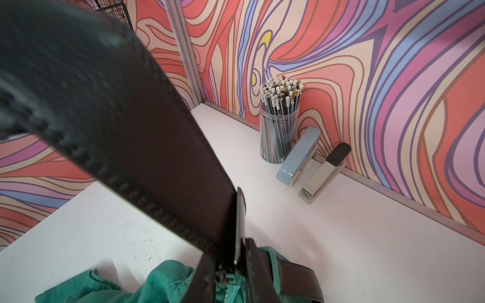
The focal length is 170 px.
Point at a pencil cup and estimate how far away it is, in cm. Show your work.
Location: (276, 125)
Endpoints: (261, 134), (293, 135)
Span in pixels = sqrt((293 - 261)^2 + (135 - 134)^2) = 32 px
True span ≈ 7.5 cm
Depth = focal length * true span / span in pixels = 170 * 7.5 / 32 = 39.8 cm
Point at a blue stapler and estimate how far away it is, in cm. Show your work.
Location: (293, 165)
Endpoints: (282, 182), (318, 129)
Span in pixels = sqrt((318 - 282)^2 + (182 - 129)^2) = 64 px
True span ≈ 15.4 cm
Depth = focal length * true span / span in pixels = 170 * 15.4 / 64 = 40.9 cm
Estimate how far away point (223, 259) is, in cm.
7.4
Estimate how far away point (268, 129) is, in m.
0.397
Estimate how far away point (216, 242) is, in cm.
7.2
